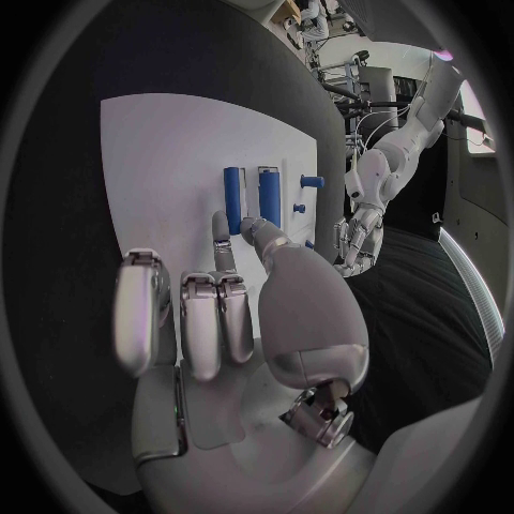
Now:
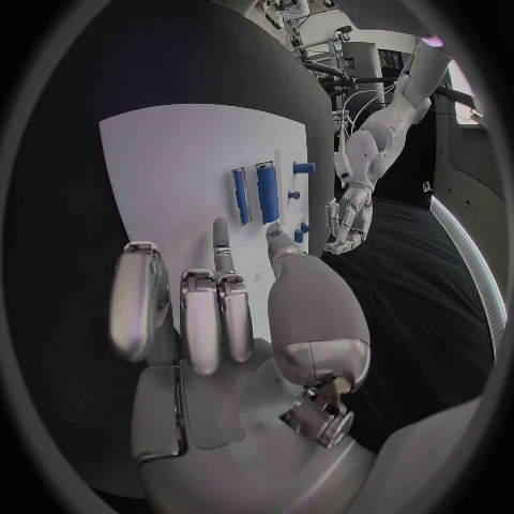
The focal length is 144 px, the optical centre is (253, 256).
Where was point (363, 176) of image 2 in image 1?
[374, 196]
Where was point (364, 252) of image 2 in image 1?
[371, 280]
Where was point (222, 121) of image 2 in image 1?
[225, 119]
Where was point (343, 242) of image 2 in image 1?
[351, 265]
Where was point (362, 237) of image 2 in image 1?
[372, 260]
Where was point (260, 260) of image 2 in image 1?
[257, 272]
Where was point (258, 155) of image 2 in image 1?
[262, 159]
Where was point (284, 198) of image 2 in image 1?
[288, 211]
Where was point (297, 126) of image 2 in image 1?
[307, 139]
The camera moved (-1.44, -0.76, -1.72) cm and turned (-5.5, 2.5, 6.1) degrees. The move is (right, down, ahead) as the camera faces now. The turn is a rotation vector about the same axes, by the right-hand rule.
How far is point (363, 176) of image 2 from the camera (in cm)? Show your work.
Match in image 1: (374, 196)
Lens distortion: too large to triangulate
Depth by eye ≈ 24.4 cm
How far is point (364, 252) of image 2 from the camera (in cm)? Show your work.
Match in image 1: (371, 280)
Lens distortion: too large to triangulate
Depth by eye ≈ 103.2 cm
